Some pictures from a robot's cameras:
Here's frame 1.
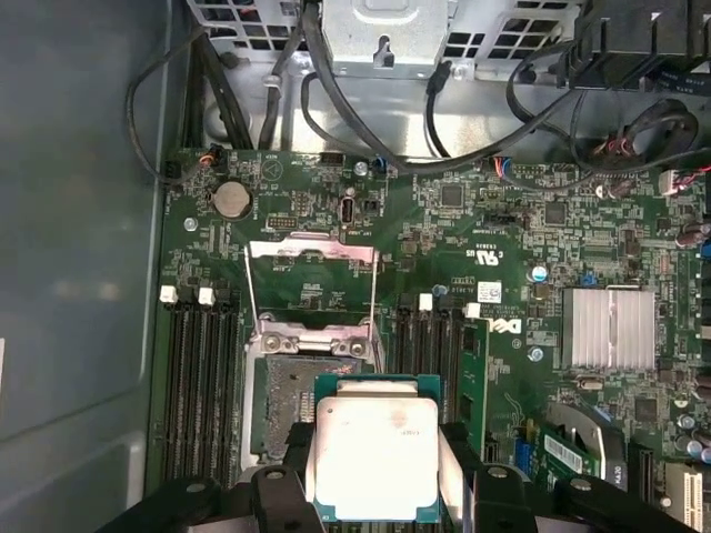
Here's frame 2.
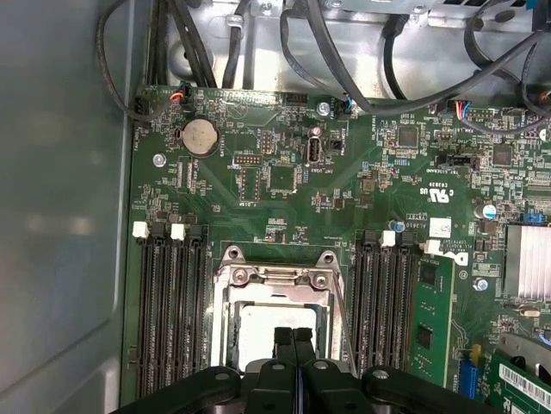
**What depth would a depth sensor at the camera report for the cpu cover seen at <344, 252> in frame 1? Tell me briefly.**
Somewhere near 245 millimeters.

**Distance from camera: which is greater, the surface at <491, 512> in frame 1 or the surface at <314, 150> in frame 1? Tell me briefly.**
The surface at <314, 150> in frame 1 is more distant.

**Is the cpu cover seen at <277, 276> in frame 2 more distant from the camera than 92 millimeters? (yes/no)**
Yes

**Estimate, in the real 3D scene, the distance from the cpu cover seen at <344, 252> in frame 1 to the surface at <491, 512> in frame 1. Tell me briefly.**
Roughly 169 millimeters.

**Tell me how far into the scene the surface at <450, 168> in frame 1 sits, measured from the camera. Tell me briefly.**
Depth: 241 millimeters.

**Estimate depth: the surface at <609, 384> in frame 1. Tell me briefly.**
Roughly 239 millimeters.

